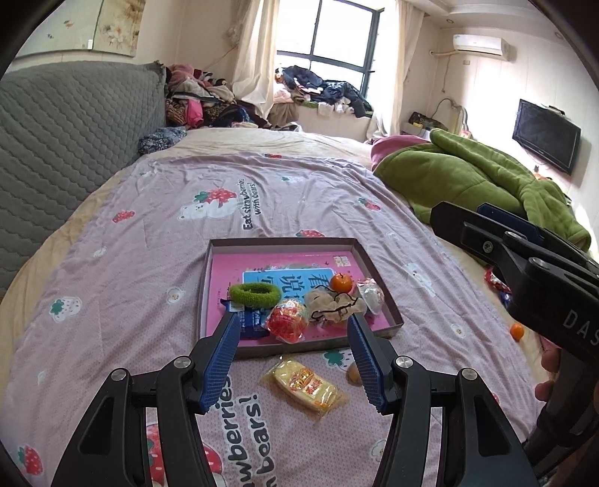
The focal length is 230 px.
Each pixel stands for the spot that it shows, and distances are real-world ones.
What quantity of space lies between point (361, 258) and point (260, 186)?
0.384 meters

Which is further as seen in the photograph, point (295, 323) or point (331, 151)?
point (331, 151)

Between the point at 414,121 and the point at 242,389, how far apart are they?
3458 millimetres

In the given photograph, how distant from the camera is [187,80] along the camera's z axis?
129.2cm

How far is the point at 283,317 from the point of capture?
0.283 meters

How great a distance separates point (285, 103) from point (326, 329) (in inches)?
104.69

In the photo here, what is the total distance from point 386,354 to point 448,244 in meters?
0.669

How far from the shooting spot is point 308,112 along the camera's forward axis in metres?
2.412

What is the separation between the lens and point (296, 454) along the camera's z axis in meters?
0.185

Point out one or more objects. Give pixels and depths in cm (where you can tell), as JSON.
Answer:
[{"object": "green hair scrunchie", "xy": [255, 294]}, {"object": "shallow box tray", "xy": [378, 277]}, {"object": "blue packet", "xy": [249, 318], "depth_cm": 30.4}, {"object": "red-filled snack bag", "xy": [287, 320], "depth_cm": 28.1}, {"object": "bedspread", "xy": [150, 232], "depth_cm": 44.5}, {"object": "beige mesh pouch", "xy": [333, 305]}]

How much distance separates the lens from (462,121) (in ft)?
6.579

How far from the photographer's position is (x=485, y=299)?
0.413 metres

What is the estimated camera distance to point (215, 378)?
0.253 feet

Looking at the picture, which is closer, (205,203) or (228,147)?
(205,203)

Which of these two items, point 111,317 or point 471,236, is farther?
point 111,317

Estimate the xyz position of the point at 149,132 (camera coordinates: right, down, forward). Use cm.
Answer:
(-87.9, -74.8, 104.2)

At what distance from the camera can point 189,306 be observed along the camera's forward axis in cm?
33.0

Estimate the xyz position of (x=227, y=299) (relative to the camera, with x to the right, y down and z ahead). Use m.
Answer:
(-0.108, 0.067, 0.352)
